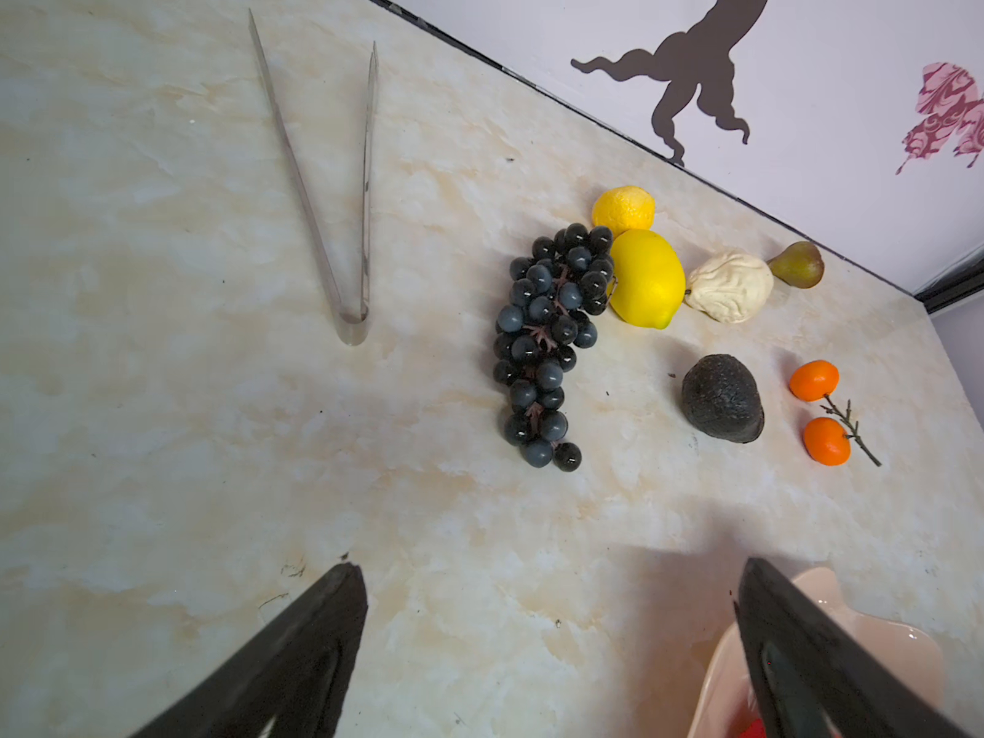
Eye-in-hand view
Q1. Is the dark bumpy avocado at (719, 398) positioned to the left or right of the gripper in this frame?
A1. right

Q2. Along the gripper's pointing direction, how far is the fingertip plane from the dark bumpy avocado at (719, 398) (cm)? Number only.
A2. 19.7

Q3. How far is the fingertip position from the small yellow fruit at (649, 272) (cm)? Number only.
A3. 26.4

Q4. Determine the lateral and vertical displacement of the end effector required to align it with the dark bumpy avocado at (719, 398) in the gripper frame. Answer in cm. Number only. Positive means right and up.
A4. 13.1, -7.9

